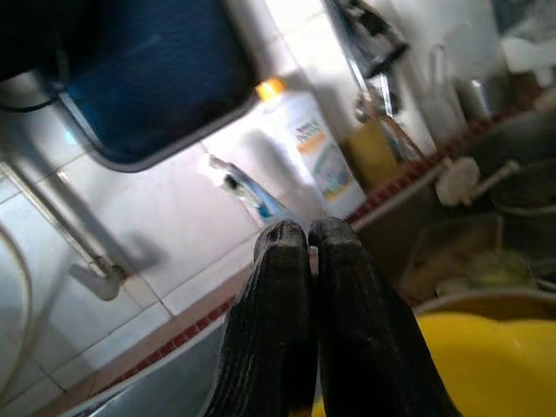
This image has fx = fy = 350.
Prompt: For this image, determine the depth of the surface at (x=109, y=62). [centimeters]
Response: 42.8

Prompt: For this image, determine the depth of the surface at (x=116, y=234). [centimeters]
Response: 50.8

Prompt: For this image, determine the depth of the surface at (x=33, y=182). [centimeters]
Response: 46.3

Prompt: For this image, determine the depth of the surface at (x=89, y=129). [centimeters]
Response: 44.1

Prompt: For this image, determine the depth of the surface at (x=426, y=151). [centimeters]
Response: 55.0

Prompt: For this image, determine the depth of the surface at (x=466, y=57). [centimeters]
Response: 55.6

